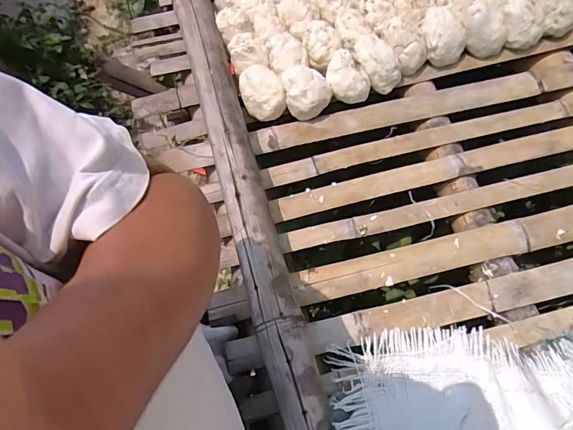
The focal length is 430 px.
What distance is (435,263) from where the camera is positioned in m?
0.58

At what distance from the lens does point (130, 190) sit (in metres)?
0.23

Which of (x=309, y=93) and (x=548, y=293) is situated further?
(x=309, y=93)

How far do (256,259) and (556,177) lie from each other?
1.499 ft

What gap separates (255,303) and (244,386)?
120mm

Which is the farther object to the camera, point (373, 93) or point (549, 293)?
point (373, 93)

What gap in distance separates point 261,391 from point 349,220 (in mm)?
256

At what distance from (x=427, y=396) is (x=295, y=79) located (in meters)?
0.46

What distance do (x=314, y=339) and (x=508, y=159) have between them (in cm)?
39.1

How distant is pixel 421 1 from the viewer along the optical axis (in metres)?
0.68

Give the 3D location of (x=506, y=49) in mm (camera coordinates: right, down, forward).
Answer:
(360, -272, 703)

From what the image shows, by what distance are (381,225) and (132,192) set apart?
1.427 ft

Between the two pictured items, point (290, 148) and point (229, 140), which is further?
point (290, 148)

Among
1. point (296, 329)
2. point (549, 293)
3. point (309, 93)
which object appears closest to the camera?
point (296, 329)

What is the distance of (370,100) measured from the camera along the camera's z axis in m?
0.69

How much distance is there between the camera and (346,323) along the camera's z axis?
550 millimetres

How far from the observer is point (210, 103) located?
59.5 centimetres

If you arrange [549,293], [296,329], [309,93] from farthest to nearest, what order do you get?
[309,93] > [549,293] > [296,329]

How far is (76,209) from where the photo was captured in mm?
207

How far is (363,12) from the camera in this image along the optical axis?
691mm

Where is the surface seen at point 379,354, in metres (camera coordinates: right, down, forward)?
(0.112, 0.168, 0.516)

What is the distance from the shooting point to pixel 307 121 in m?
0.68

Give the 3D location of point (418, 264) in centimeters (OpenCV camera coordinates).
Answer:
(17.8, 6.7, 57.5)
